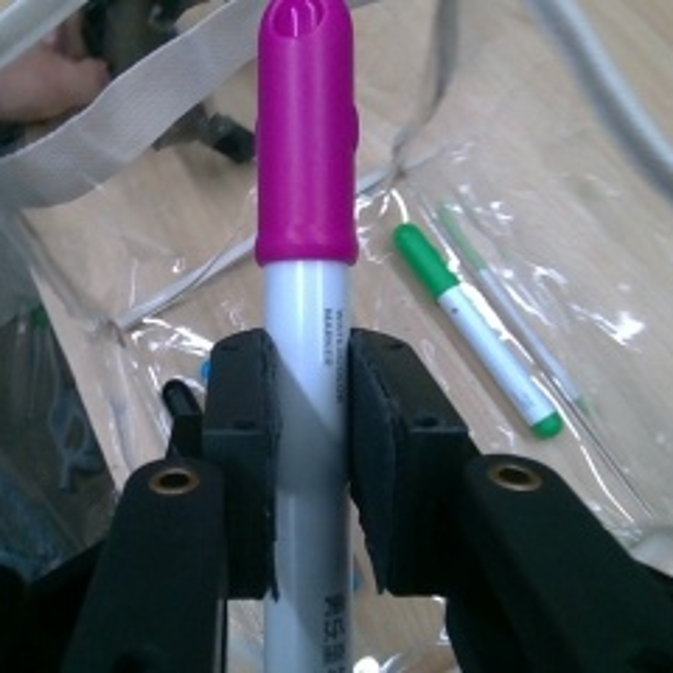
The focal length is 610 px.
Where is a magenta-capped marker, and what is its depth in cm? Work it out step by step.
Position in the image: (307, 133)
Endpoints: (259, 133), (357, 133)
Size in the image = 357 − 259 = 98 px
True size ≈ 1.7 cm
Depth = focal length × true size / size in the image = 610 × 1.7 / 98 = 10.6 cm
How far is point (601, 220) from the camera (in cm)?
34.0
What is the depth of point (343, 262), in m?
0.106
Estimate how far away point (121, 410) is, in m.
0.336
